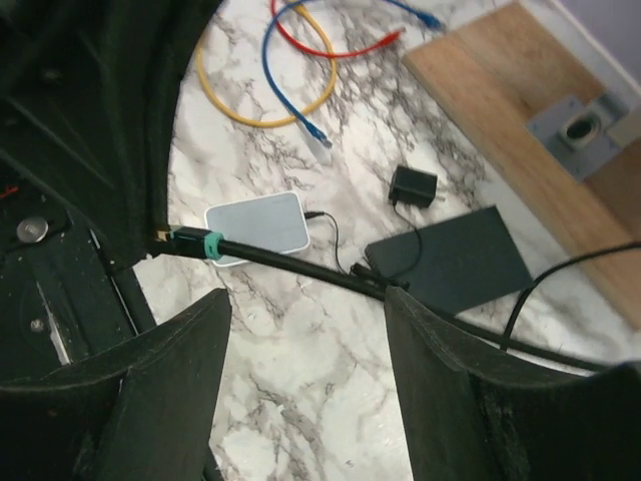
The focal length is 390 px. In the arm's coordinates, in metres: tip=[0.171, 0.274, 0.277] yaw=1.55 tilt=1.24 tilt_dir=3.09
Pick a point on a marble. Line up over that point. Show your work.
Marble: at (307, 410)
Going straight down, the gripper lands at: (293, 355)
Gap right in the picture ≈ 0.015 m
Gap up in the picture ≈ -0.052 m
Picture right, in the arm's axes = (cos(yaw), sin(yaw)) = (cos(1.55), sin(1.55)) = (0.021, 1.000)
Picture up, in the arm's axes = (-sin(yaw), cos(yaw)) = (-1.000, 0.021)
Move = gap right * picture right + gap up * picture up = 0.015 * (0.021, 1.000) + (-0.052) * (-1.000, 0.021) = (0.052, 0.014) m
Target = tip + move = (0.171, 0.274) + (0.052, 0.014) = (0.223, 0.288) m
Distance to move = sqrt(0.052^2 + 0.014^2) = 0.054 m
Lined up to begin with (within 0.02 m)? 0.054 >= 0.02, so no
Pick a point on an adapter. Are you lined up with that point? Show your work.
Adapter: at (413, 185)
Going straight down, the gripper lands at: (293, 355)
Gap right in the picture ≈ 0.130 m
Gap up in the picture ≈ 0.181 m
Picture right, in the arm's axes = (cos(yaw), sin(yaw)) = (cos(1.55), sin(1.55)) = (0.021, 1.000)
Picture up, in the arm's axes = (-sin(yaw), cos(yaw)) = (-1.000, 0.021)
Move = gap right * picture right + gap up * picture up = 0.130 * (0.021, 1.000) + 0.181 * (-1.000, 0.021) = (-0.178, 0.134) m
Target = tip + move = (0.171, 0.274) + (-0.178, 0.134) = (-0.007, 0.408) m
Distance to move = sqrt((-0.178)^2 + 0.134^2) = 0.223 m
Lined up (within 0.02 m)? 0.223 >= 0.02, so no
